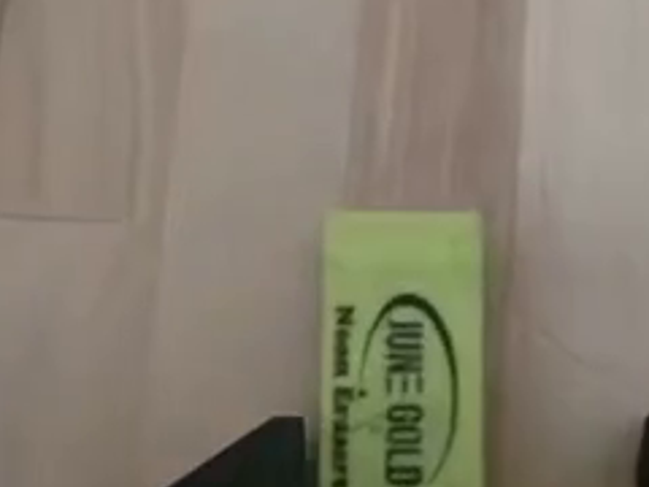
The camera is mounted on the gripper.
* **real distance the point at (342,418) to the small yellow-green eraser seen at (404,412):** 7 mm
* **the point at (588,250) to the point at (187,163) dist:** 53 mm
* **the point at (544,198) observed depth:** 113 mm
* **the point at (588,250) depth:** 111 mm
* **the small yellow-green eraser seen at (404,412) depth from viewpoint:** 102 mm
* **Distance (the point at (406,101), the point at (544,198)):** 22 mm
